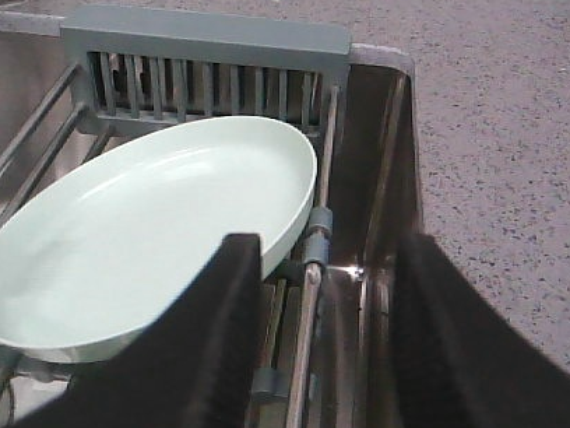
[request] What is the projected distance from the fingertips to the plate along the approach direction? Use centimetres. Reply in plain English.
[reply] Looking down the gripper's axis, the fingertips are behind the plate by 24.0 centimetres.
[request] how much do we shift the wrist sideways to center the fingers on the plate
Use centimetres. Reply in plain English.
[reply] The left/right displacement of the plate relative to the tool tip is 9.9 centimetres to the left.
